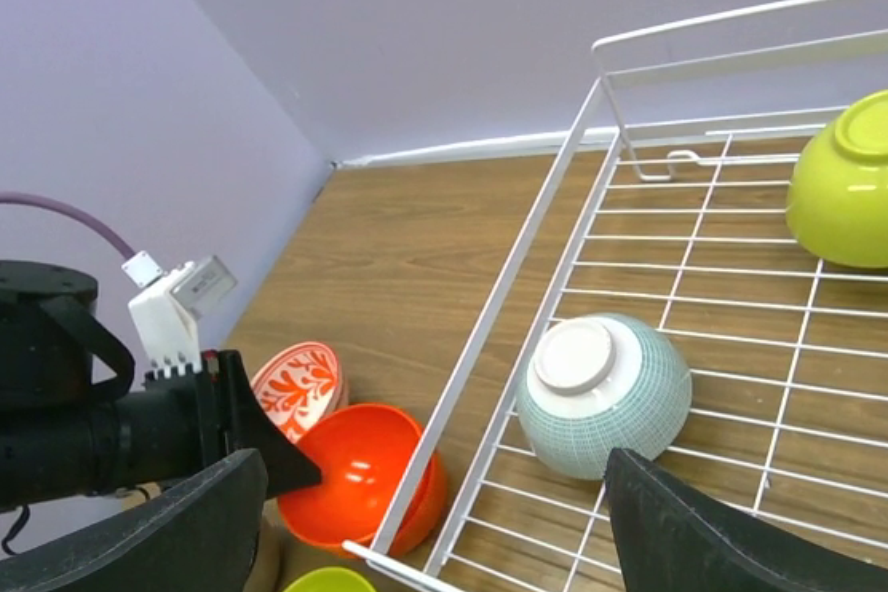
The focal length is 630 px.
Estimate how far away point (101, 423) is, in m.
0.333
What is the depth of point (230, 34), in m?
0.746
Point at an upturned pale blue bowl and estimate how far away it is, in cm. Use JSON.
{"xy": [606, 398], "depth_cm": 35.4}
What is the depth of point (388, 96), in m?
0.723
